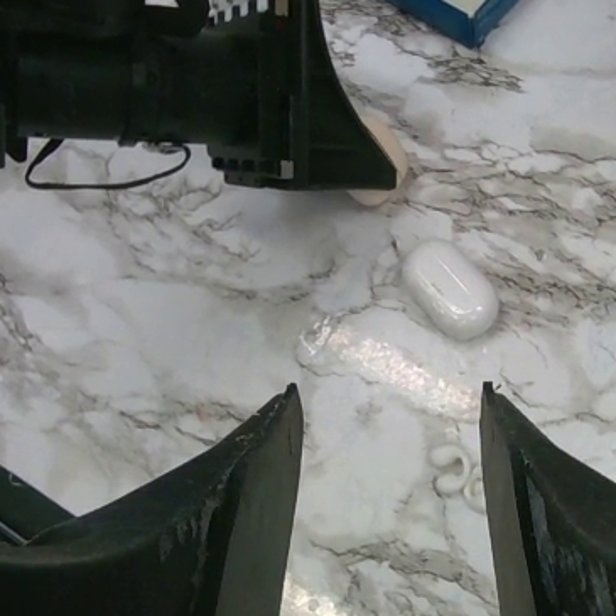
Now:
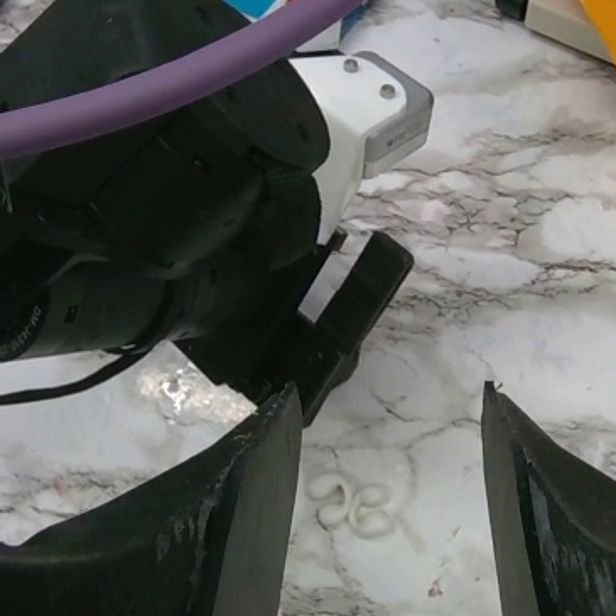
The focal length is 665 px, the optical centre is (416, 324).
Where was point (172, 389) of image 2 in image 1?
[312, 337]
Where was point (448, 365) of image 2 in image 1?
[579, 358]
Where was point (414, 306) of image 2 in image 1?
[553, 294]
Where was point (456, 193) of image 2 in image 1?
[611, 184]
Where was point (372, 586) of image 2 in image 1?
[477, 557]
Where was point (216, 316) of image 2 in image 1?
moved
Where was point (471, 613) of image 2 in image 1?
hidden
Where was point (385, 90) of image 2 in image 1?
moved
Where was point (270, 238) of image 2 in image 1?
moved
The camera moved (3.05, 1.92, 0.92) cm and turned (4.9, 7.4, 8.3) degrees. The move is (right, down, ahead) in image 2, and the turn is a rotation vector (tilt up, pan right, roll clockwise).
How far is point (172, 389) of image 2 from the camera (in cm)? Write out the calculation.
Same point in image 1: (312, 337)
Lens distortion: small
Corrected for the turn = (312, 337) rotated by (-4.9, -7.4, -8.3) degrees = (228, 417)
Parallax in x = 228 - 172 = 56 px
Pixels from centre = 228 - 416 = -188 px
Depth = (focal length * move right - pixels from centre * move ahead) / parallax = (665 * 3.05 - (-188) * 0.92) / 56 = (2028.25 - (-172.96)) / 56 = 2201.21 / 56 = 39.3 cm
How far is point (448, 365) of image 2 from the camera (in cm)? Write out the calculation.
Same point in image 1: (579, 358)
Lens distortion: small
Corrected for the turn = (579, 358) rotated by (-4.9, -7.4, -8.3) degrees = (498, 396)
Parallax in x = 498 - 448 = 50 px
Pixels from centre = 498 - 416 = 82 px
Depth = (focal length * move right - pixels from centre * move ahead) / parallax = (665 * 3.05 - 82 * 0.92) / 50 = (2028.25 - 75.44) / 50 = 1952.81 / 50 = 39.1 cm
